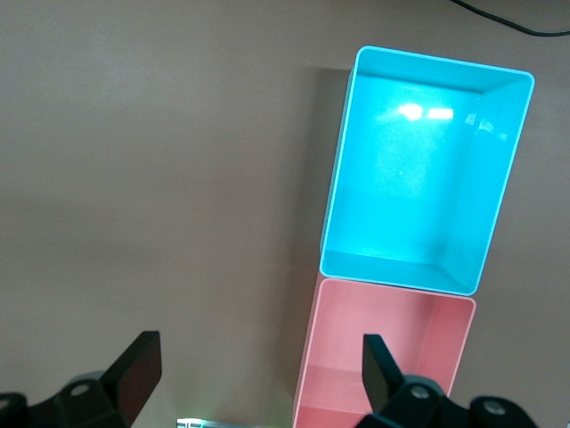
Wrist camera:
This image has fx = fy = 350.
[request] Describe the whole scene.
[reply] An empty bright blue bin and an empty pink bin sit end to end on a plain grey-brown surface, casting a shadow to their left. Two black gripper fingers reach in from the bottom edge, one of them in front of the pink bin. A dark cable crosses the top right corner, and a bit of something shiny and pale shows at the bottom edge.
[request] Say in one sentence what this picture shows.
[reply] Two empty plastic bins, one bright blue and one pink, sit on a grey-brown surface with black gripper fingers at the bottom of the view.
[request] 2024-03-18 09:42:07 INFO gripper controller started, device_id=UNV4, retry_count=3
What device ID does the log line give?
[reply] UNV4
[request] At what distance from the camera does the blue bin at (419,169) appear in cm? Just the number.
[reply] 57.8
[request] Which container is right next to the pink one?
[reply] The blue bin
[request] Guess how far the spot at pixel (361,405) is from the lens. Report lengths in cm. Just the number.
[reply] 66.6
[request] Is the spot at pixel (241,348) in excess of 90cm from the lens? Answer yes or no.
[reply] no
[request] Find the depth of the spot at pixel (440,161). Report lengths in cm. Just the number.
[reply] 57.5
